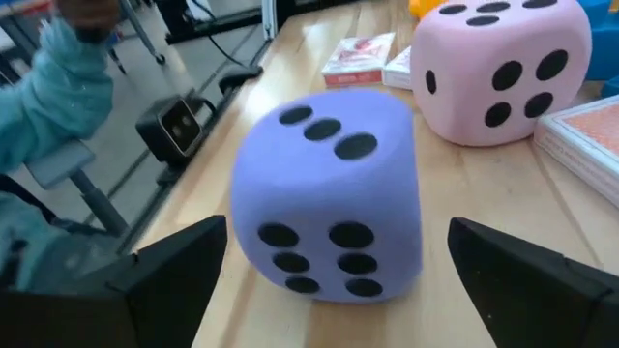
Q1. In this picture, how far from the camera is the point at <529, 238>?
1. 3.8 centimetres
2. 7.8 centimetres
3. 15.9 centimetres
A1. 3

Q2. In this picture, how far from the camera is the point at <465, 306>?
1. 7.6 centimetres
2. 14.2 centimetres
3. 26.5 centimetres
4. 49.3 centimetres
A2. 2

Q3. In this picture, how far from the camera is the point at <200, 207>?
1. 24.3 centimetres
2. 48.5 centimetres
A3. 1

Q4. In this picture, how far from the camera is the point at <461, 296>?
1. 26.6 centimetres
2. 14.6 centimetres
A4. 2

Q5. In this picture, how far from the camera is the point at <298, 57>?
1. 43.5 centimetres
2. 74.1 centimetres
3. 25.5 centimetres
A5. 1

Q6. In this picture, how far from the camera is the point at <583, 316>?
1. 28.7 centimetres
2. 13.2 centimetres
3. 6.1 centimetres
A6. 3

